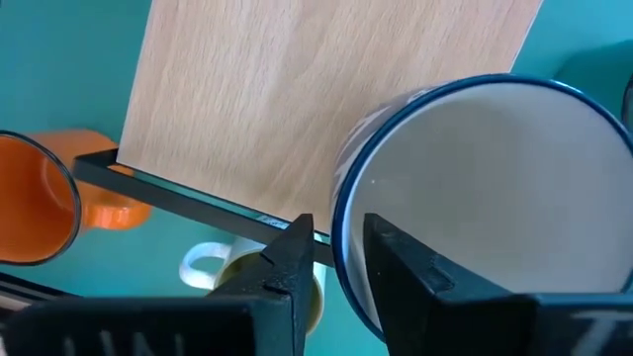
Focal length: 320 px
Is 10 cm more than the distance from the fingertips to the orange mug located at (53, 206)?
no
Gripper vs the white blue-rimmed mug located at (487, 161) in the camera picture: move up or move down to point straight at it? Use a full sentence.
From the wrist cam's viewpoint, getting the tool on the white blue-rimmed mug located at (487, 161) means going up.
How much farther forward along the approach axis is the white blue-rimmed mug located at (487, 161) than the fingertips? Use a full sentence.
The gripper's remaining advance to be level with the white blue-rimmed mug located at (487, 161) is 2.2 cm.
teleop check: sideways distance from claw to the white blue-rimmed mug located at (487, 161)? Use a full sentence.
Lining my fingers up with the white blue-rimmed mug located at (487, 161) takes a sideways move of 5.6 cm to the right.
